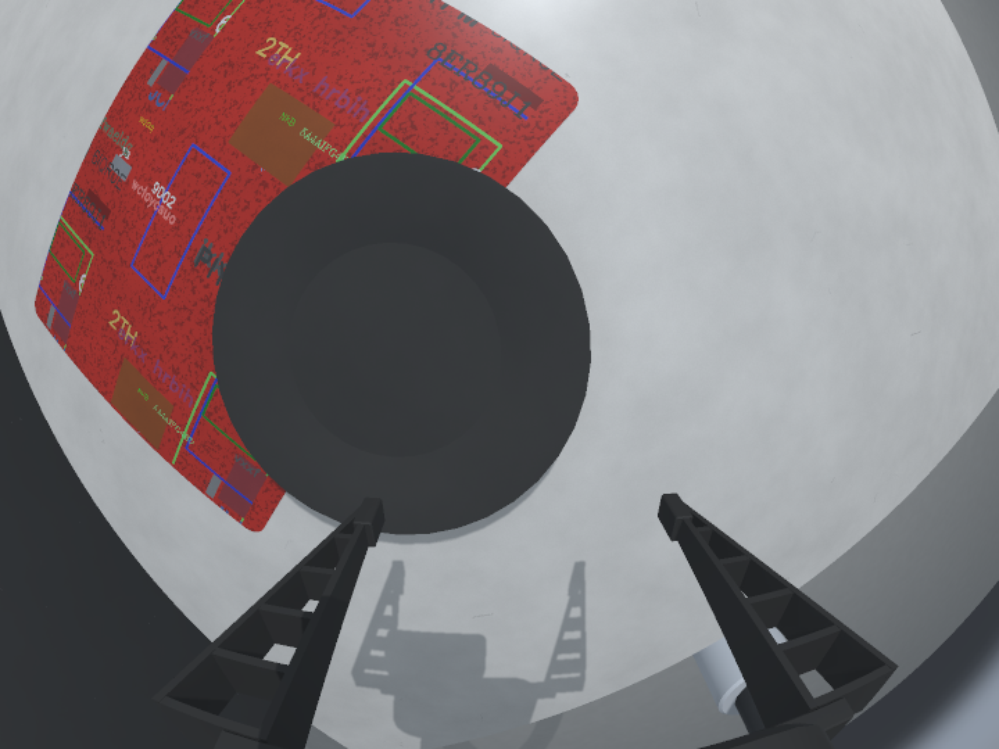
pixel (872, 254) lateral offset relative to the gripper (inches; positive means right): 9.4
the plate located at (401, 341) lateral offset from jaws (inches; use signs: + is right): -2.2
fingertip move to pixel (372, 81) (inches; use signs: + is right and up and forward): [-2.8, 7.0, 3.4]
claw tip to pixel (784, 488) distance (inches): 8.3
